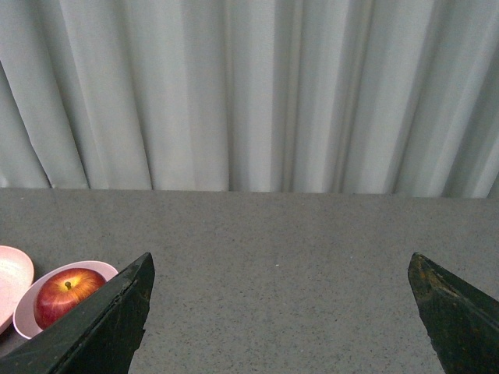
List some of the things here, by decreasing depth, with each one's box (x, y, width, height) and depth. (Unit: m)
white curtain: [0, 0, 499, 197], 0.594 m
pink plate: [0, 245, 34, 88], 0.480 m
pink plate: [13, 261, 105, 78], 0.378 m
red apple: [34, 268, 72, 62], 0.354 m

